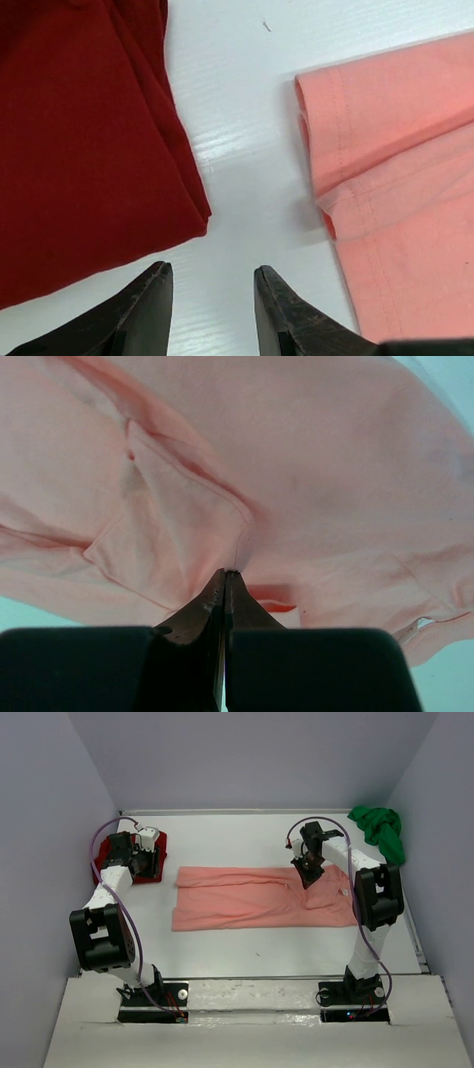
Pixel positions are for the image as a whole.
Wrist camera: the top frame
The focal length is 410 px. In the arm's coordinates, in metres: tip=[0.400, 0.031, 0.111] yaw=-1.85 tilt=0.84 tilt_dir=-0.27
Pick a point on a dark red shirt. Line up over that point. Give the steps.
Dark red shirt: at (16, 125)
Going straight down, the gripper lands at: (221, 244)
Gap right in the picture ≈ -0.105 m
Gap up in the picture ≈ 0.065 m
Picture right, in the arm's axes = (cos(yaw), sin(yaw)) = (cos(-1.85), sin(-1.85)) = (-0.276, -0.961)
Picture up, in the arm's axes = (-sin(yaw), cos(yaw)) = (0.961, -0.276)
Move = gap right × picture right + gap up × picture up = -0.105 × (-0.276, -0.961) + 0.065 × (0.961, -0.276) = (0.091, 0.083) m
New position = tip + move = (0.400, 0.031) + (0.091, 0.083) = (0.491, 0.114) m
Length of the move = √(0.091² + 0.083²) = 0.123 m
Lined up before the move (within 0.02 m)? 0.123 ≥ 0.02, so no
